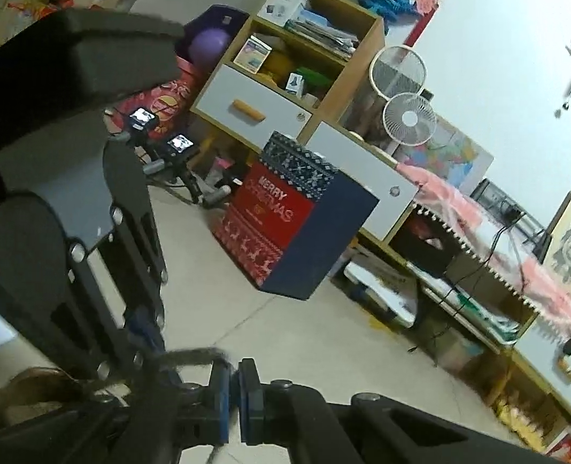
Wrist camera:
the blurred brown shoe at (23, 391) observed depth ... 192 mm
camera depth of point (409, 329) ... 1217 mm
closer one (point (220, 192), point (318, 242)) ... point (318, 242)
